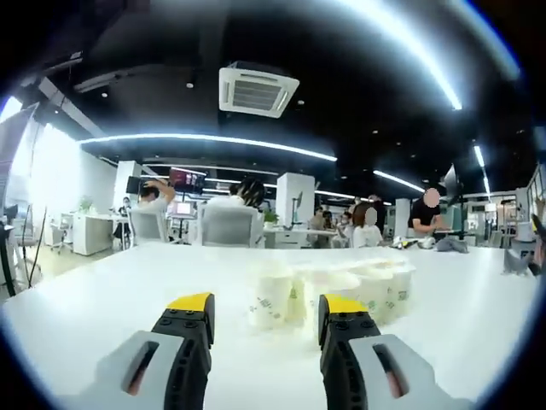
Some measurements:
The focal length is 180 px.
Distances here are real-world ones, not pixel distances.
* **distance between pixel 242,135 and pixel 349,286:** 394.3 cm.
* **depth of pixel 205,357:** 6.1 cm.
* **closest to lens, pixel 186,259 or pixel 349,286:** Pixel 349,286.
